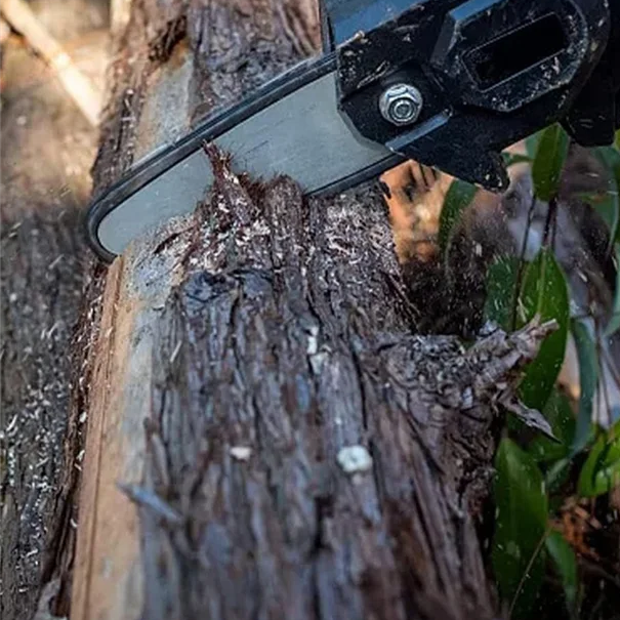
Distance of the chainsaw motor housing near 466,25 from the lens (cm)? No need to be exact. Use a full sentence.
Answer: The distance from the camera to the chainsaw motor housing near 466,25 is 70 cm.
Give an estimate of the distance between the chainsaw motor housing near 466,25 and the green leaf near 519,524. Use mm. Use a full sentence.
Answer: The straight-line distance between the chainsaw motor housing near 466,25 and the green leaf near 519,524 is 256 mm.
